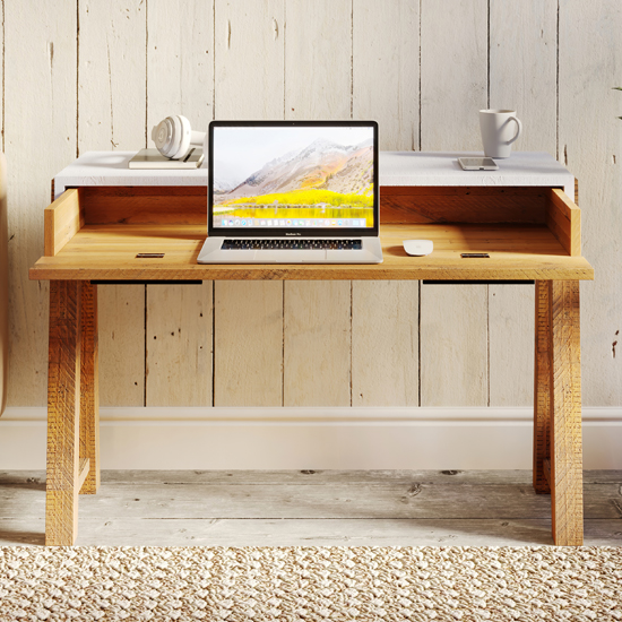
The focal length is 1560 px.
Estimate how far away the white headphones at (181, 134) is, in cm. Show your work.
Opposite edges: (151, 135), (205, 135)
Physical span ≈ 13.5 cm
Apparent span = 205 − 151 = 54 px
Depth = focal length × physical span / apparent span = 1560 × 13.5 / 54 = 390.0 cm
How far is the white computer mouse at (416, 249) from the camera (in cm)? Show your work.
Opposite edges: (403, 247), (433, 247)
Physical span ≈ 7.0 cm
Apparent span = 433 − 403 = 30 px
Depth = focal length × physical span / apparent span = 1560 × 7.0 / 30 = 364.0 cm
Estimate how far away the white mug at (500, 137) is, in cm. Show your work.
Opposite edges: (500, 109), (500, 158)
Physical span ≈ 12.5 cm
Apparent span = 158 − 109 = 49 px
Depth = focal length × physical span / apparent span = 1560 × 12.5 / 49 = 398.0 cm
